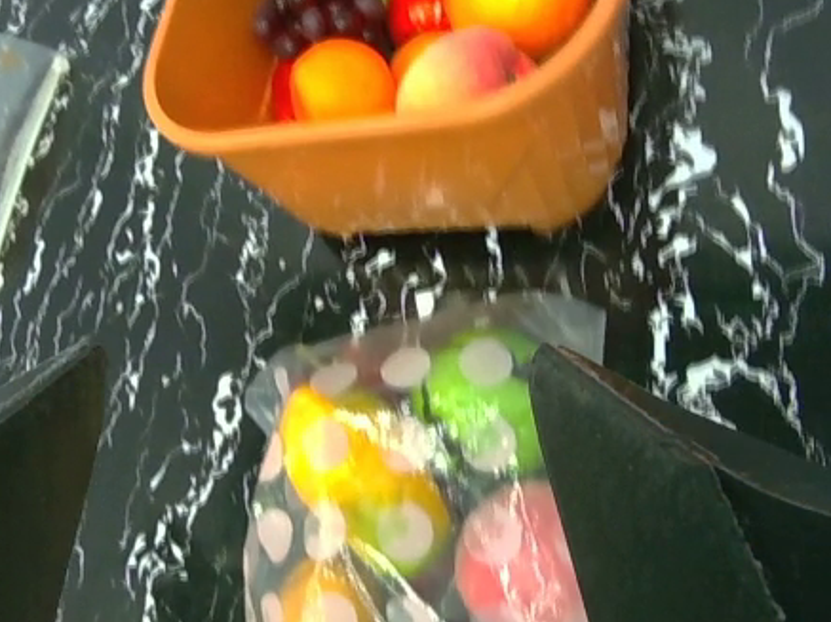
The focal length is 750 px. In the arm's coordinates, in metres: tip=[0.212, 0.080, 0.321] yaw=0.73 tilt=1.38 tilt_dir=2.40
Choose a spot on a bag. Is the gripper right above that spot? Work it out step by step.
Bag: at (413, 584)
Where the gripper would land: (588, 546)
Error right in the image: about -0.065 m
Error up in the image: about -0.023 m
Image right, in the arm's axes = (cos(yaw), sin(yaw)) = (cos(0.73), sin(0.73)) = (0.745, 0.667)
Image up, in the arm's axes = (-sin(yaw), cos(yaw)) = (-0.667, 0.745)
Move = error right * image right + error up * image up = -0.065 * (0.745, 0.667) + (-0.023) * (-0.667, 0.745) = (-0.033, -0.060) m
Target = tip + move = (0.212, 0.080) + (-0.033, -0.060) = (0.179, 0.020) m
Length of the move = sqrt((-0.033)^2 + (-0.060)^2) = 0.068 m
Lined up (within 0.02 m)? 0.068 >= 0.02, so no
